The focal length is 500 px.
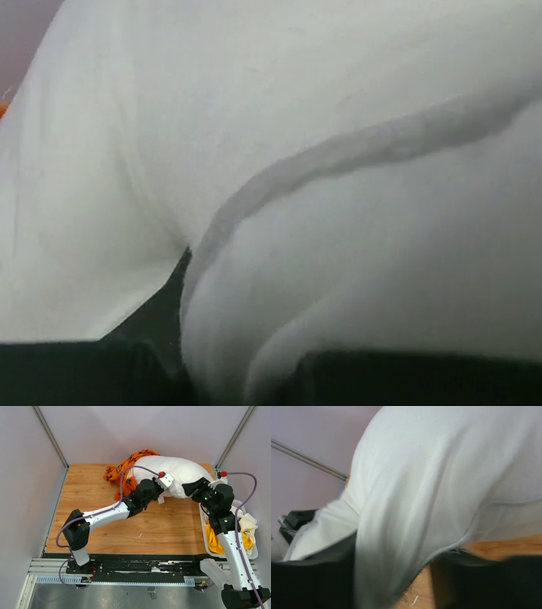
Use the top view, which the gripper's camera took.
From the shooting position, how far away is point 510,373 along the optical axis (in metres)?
0.036

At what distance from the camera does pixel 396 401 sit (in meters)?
0.034

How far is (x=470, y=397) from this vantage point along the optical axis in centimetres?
3.4

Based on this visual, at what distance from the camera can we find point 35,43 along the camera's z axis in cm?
46.6

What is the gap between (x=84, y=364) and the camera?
0.033 m

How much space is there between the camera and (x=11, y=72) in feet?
1.519

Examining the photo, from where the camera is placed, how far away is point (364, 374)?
3.5cm

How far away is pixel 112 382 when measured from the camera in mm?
33

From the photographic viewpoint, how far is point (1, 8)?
430 mm
